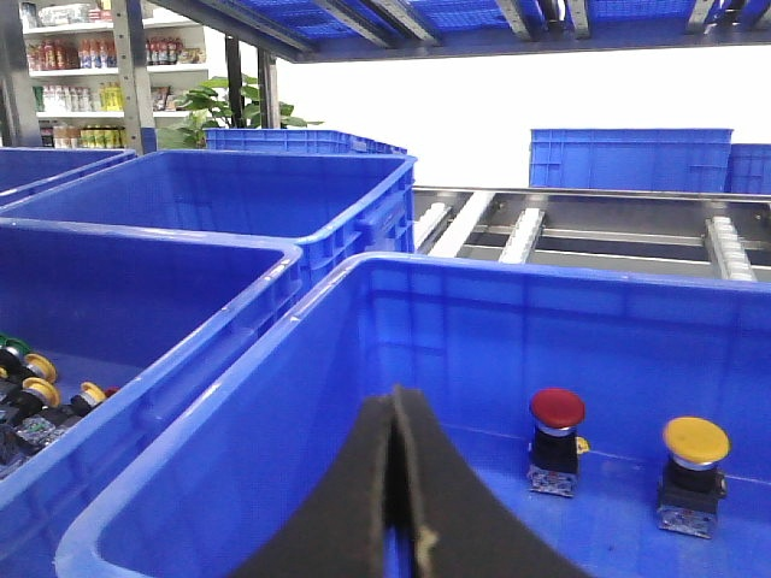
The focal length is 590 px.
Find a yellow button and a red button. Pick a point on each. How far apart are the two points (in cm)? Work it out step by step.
Yellow button: pixel (694, 440), depth ≈ 39.0 cm
Red button: pixel (558, 408), depth ≈ 42.6 cm
Gap across the image ≈ 7.8 cm
Depth gap = 42.6 − 39.0 = 3.6 cm
Straight-line distance = √(gap across the image² + depth gap²) = √(7.8² + 3.6²) = 8.6 cm
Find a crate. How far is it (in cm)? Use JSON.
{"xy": [477, 334], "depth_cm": 47.9}
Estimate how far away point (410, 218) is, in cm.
78.2
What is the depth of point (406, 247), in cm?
79.0
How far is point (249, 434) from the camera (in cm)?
35.0
